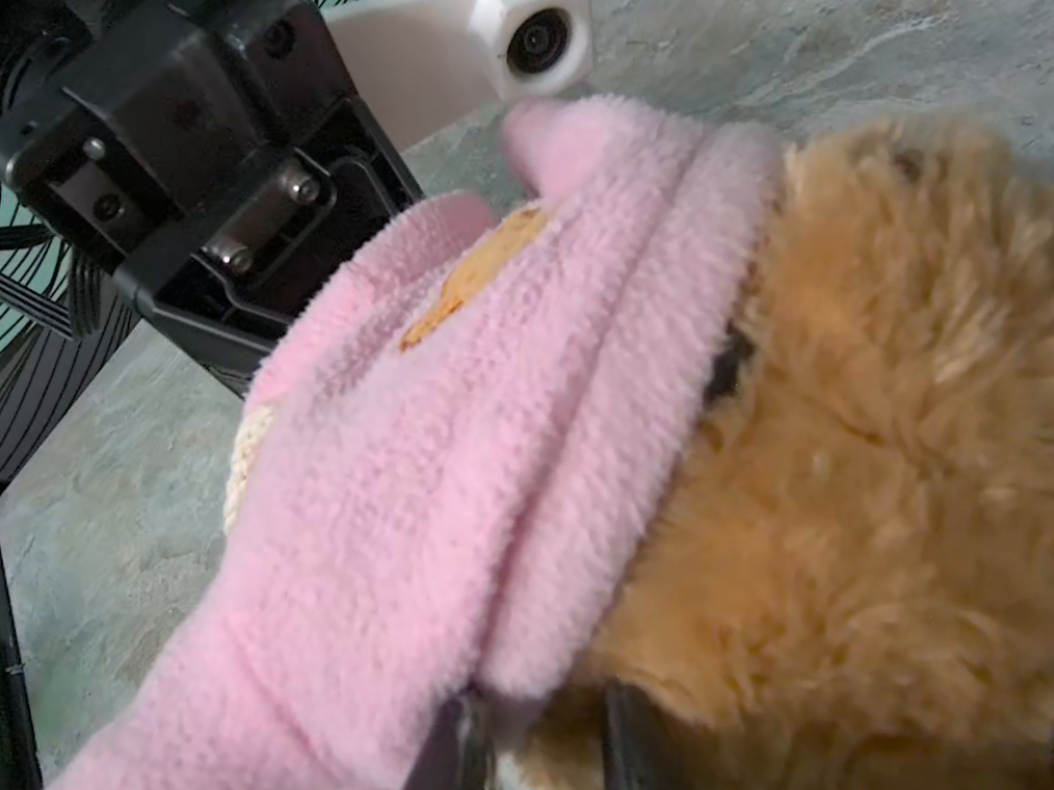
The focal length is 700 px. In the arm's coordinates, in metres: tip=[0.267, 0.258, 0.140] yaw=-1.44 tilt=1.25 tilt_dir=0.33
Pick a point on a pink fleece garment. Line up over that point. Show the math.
Pink fleece garment: pixel (462, 470)
Going straight down, the gripper lands at: (534, 720)
Error right in the picture ≈ 0.006 m (measured in the arm's xy plane; from this camera angle, the point appears left of the landing spot)
Error up in the picture ≈ 0.019 m
Picture right, in the arm's axes = (cos(yaw), sin(yaw)) = (cos(-1.44), sin(-1.44)) = (0.130, -0.991)
Picture up, in the arm's axes = (-sin(yaw), cos(yaw)) = (0.991, 0.130)
Move = error right * picture right + error up * picture up = 0.006 * (0.130, -0.991) + 0.019 * (0.991, 0.130) = (0.020, -0.003) m
New position = tip + move = (0.267, 0.258) + (0.020, -0.003) = (0.287, 0.255) m
Length of the move = sqrt(0.020^2 + (-0.003)^2) = 0.02022 m
Lined up already (within 0.02 m)? 0.02022 >= 0.02, so no
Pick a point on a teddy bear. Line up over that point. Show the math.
Teddy bear: pixel (766, 436)
Going straight down, the gripper lands at: (534, 720)
Error right in the picture ≈ 0.039 m
Error up in the picture ≈ 0.024 m
Picture right, in the arm's axes = (cos(yaw), sin(yaw)) = (cos(-1.44), sin(-1.44)) = (0.130, -0.991)
Picture up, in the arm's axes = (-sin(yaw), cos(yaw)) = (0.991, 0.130)
Move = error right * picture right + error up * picture up = 0.039 * (0.130, -0.991) + 0.024 * (0.991, 0.130) = (0.029, -0.036) m
New position = tip + move = (0.267, 0.258) + (0.029, -0.036) = (0.296, 0.222) m
Length of the move = sqrt(0.029^2 + (-0.036)^2) = 0.046 m
Lined up already (within 0.02 m)? 0.046 >= 0.02, so no
